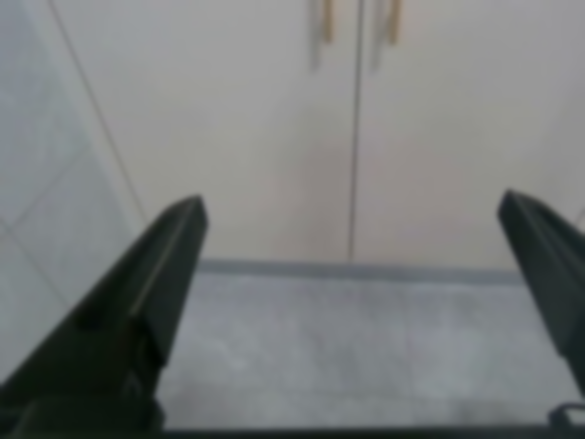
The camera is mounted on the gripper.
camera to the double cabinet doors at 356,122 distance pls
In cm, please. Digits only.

61.8

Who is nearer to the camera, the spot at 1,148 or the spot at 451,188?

spot at 1,148

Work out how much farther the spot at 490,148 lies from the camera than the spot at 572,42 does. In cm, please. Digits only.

12.4

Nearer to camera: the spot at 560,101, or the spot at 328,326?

spot at 560,101

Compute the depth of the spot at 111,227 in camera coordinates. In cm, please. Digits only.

78.0

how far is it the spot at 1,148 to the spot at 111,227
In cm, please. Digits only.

26.4

